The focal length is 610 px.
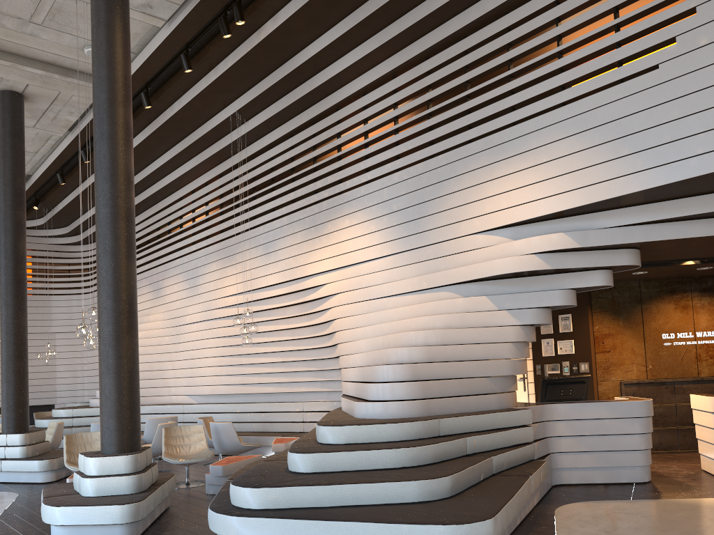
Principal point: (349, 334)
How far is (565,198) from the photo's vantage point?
6099 millimetres

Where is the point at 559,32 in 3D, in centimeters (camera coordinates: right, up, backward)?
(212, 305, -620)

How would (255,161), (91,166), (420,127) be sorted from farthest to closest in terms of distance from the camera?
(91,166) → (255,161) → (420,127)

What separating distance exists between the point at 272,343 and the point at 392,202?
151 inches

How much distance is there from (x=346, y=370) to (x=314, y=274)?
1.87m

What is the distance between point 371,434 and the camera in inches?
215

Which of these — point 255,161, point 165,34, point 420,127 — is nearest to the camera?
point 420,127

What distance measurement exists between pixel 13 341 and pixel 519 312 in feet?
24.3

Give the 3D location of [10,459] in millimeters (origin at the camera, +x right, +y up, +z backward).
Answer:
(-4973, -1838, -8999)

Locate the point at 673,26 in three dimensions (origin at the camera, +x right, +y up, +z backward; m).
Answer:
(2.81, 2.66, -5.32)

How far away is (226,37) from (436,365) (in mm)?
5369

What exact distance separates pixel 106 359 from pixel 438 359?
333 cm

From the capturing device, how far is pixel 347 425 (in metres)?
5.48

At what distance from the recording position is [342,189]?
345 inches

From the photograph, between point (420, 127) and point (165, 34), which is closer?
point (420, 127)

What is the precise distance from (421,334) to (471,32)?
356 centimetres

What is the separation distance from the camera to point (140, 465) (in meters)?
5.82

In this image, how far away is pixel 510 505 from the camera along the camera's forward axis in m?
4.56

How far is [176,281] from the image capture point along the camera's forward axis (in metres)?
12.9

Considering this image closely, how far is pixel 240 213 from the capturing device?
11063 millimetres

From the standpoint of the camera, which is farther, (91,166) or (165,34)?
(91,166)

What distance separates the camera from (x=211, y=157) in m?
11.2

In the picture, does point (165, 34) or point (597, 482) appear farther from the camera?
point (165, 34)
